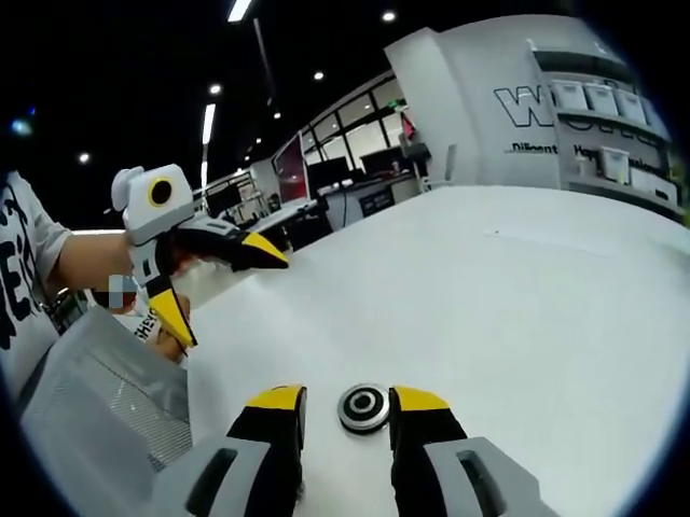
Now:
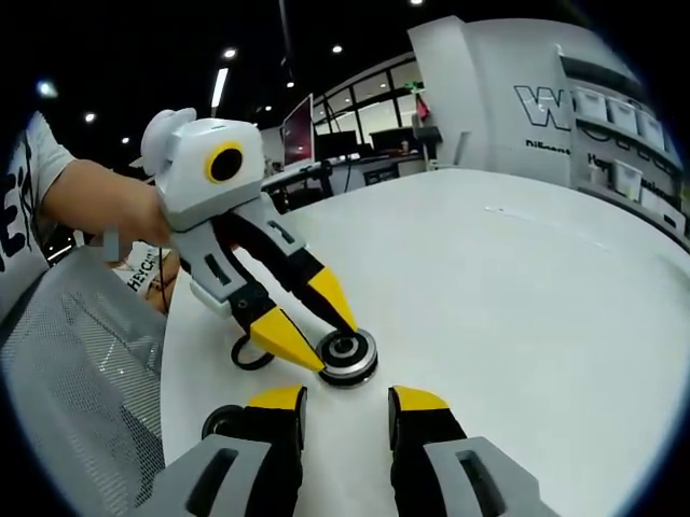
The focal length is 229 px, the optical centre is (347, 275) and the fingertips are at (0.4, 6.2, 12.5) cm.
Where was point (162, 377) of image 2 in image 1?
[190, 420]
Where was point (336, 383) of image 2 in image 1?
[356, 432]
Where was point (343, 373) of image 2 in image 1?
[362, 425]
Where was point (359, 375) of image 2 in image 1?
[376, 426]
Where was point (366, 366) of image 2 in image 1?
[382, 419]
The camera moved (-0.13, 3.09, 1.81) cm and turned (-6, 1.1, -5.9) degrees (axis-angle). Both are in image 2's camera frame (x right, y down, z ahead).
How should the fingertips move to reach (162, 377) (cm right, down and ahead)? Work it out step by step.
Match in image 1: (190, 420)
Lens distortion: too large to triangulate
Estimated depth ≈ 16.1 cm
Right of the camera ≈ -19.2 cm
Down from the camera ≈ 10.6 cm
Offset = (right, down, depth) - fingertips = (-19.2, 10.6, 16.1) - (0.4, 6.2, 12.5) = (-19.6, 4.4, 3.6) cm
Would the fingertips close on that exact spot? no
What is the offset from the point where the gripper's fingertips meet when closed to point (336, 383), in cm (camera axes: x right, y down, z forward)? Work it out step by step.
Match in image 1: (356, 432)
Lens distortion: too large to triangulate
Estimated depth ≈ 13.8 cm
Right of the camera ≈ -0.7 cm
Down from the camera ≈ 7.1 cm
Offset = (right, down, depth) - fingertips = (-0.7, 7.1, 13.8) - (0.4, 6.2, 12.5) = (-1.1, 0.9, 1.3) cm
Would the fingertips close on that exact spot? maybe
